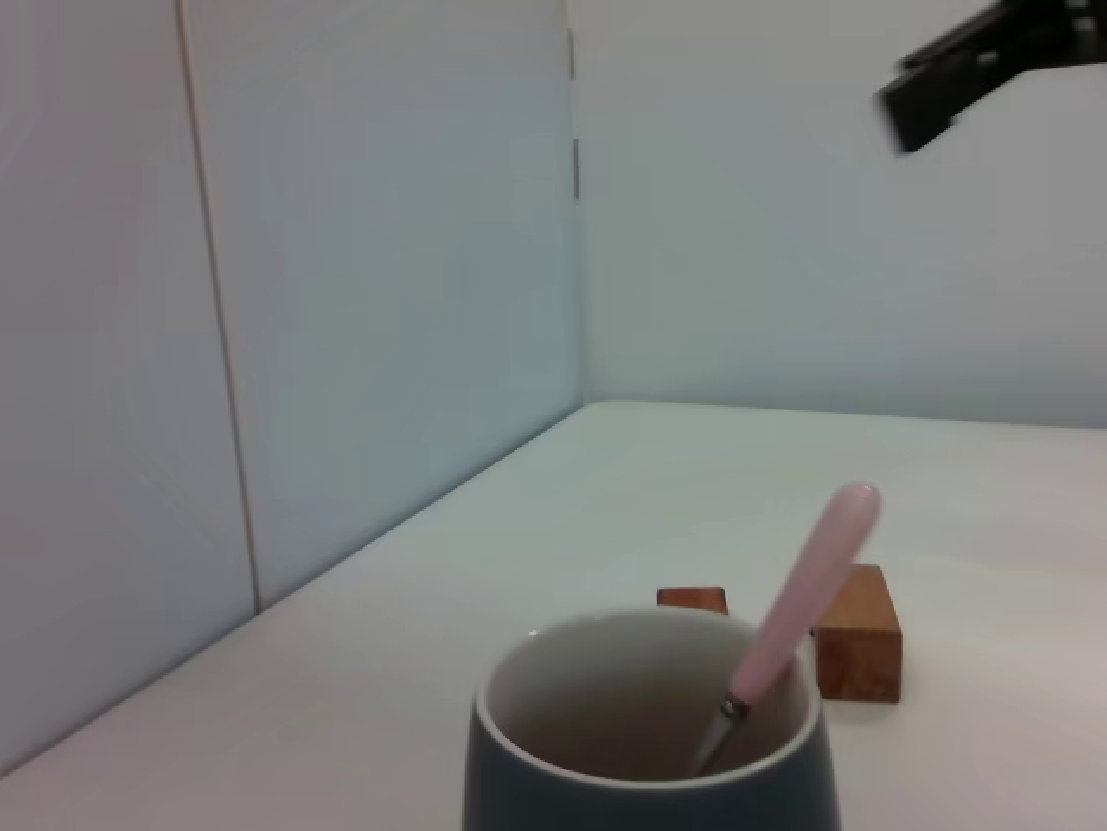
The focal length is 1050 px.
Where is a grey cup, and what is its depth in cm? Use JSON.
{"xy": [594, 710], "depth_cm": 26.4}
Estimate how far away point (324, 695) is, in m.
0.419
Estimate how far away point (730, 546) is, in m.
0.538
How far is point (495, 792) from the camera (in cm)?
21.8
